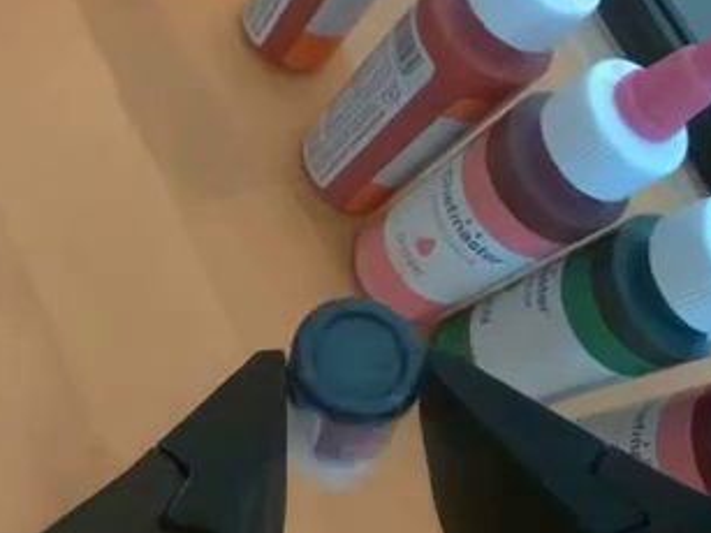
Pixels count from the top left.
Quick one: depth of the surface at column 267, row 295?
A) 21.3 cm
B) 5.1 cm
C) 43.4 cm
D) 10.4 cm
A) 21.3 cm
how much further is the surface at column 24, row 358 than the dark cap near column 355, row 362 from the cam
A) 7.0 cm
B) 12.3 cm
A) 7.0 cm
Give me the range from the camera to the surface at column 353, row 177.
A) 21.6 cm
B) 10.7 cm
A) 21.6 cm
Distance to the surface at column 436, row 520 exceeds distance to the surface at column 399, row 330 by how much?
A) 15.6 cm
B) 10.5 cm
B) 10.5 cm
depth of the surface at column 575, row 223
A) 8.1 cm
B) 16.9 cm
B) 16.9 cm
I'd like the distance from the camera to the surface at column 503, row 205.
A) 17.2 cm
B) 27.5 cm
A) 17.2 cm
